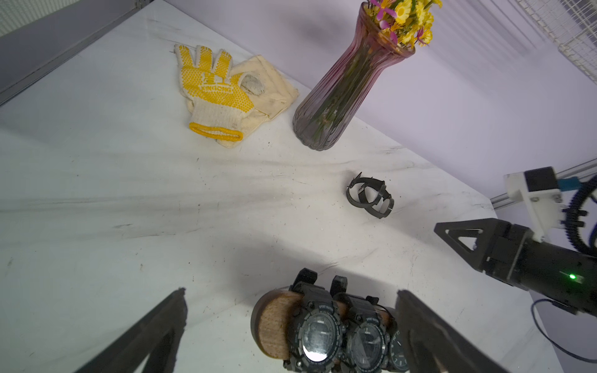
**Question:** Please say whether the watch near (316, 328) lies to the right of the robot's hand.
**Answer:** Yes.

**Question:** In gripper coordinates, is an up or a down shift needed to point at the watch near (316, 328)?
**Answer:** Down.

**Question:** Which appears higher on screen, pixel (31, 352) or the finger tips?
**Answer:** The finger tips.

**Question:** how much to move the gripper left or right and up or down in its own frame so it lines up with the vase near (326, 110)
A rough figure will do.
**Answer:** Right by 6 cm; up by 3 cm.

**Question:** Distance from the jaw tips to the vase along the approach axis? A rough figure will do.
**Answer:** 32 cm.

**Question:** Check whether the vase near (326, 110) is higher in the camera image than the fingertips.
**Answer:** Yes.

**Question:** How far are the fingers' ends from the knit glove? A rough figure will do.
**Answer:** 32 cm.

